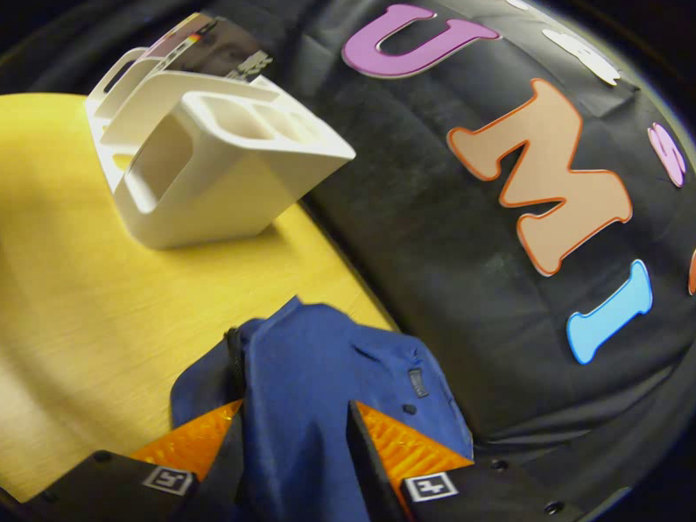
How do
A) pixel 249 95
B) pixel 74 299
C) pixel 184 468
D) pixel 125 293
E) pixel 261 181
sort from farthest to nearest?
pixel 249 95
pixel 261 181
pixel 125 293
pixel 74 299
pixel 184 468

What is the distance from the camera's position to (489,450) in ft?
1.929

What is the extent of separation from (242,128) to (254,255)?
18.8cm

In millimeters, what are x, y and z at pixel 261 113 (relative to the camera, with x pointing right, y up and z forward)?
(-88, 188, 261)

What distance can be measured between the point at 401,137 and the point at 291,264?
0.346 metres

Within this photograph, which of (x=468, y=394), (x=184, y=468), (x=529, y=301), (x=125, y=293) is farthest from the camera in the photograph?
(x=468, y=394)

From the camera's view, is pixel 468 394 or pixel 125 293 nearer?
pixel 125 293

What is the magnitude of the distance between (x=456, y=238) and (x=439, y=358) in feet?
1.065

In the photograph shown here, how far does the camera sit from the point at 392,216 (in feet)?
1.826

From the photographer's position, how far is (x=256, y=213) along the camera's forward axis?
305 mm

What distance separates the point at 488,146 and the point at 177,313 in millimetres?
551

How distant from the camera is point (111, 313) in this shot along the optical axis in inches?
5.81

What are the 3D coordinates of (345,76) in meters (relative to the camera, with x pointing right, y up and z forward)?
(0.010, 0.435, 0.465)

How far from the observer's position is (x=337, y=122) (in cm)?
51.6

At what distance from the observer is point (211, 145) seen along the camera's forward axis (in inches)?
6.41

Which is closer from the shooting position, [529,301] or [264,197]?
[264,197]

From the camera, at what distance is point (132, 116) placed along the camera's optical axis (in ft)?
0.700

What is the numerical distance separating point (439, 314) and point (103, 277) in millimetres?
590

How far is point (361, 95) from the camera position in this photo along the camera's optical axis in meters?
0.478

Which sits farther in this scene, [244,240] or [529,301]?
[529,301]

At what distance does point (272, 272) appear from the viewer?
1.195 feet

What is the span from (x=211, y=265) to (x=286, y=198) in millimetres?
127

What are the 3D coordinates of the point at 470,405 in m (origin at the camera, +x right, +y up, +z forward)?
(0.346, -0.424, 0.612)
